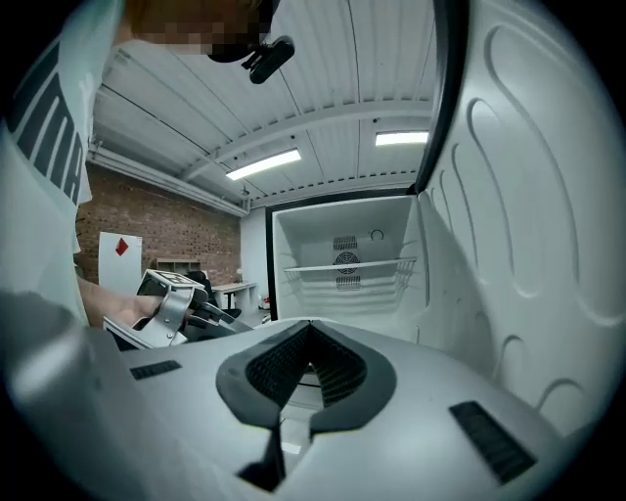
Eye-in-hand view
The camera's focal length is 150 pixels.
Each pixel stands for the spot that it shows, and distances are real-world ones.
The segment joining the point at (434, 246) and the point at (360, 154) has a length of 2.69 m.
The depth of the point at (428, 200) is 0.23 m.
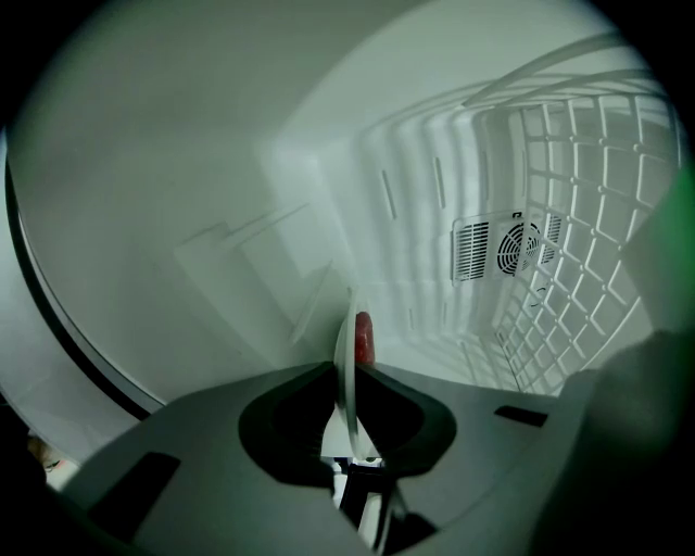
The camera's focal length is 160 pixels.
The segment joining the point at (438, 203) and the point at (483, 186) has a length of 0.06 m.
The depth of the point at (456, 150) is 0.12 m.
